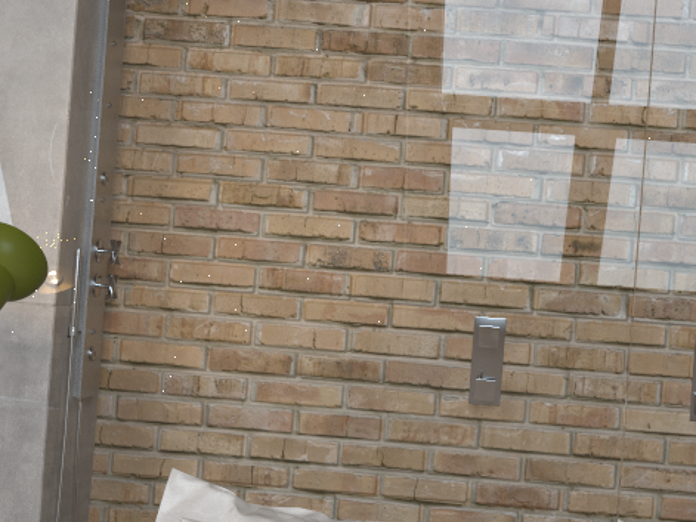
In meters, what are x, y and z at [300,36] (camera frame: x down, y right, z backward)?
(-0.46, -0.10, -2.73)

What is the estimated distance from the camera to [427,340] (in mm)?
2681

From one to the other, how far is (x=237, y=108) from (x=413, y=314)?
1.84 ft

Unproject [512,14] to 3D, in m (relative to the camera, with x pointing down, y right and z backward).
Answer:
(-0.50, 0.34, -2.68)

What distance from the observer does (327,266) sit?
2.71m

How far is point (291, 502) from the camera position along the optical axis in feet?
8.87

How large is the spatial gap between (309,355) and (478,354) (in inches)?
13.7

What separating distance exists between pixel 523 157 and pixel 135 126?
81 centimetres

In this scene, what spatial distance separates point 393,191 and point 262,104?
33cm

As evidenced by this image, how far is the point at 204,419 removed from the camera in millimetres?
2728

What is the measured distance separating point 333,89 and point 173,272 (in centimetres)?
50

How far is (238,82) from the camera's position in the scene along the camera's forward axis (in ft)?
9.00

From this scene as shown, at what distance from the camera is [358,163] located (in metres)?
2.71

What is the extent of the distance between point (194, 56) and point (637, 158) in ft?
3.08

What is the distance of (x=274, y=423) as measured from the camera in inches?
107

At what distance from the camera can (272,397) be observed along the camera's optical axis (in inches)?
107

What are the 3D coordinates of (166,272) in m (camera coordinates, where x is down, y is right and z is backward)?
(0.03, -0.38, -2.75)

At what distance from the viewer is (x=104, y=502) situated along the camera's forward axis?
2.75m
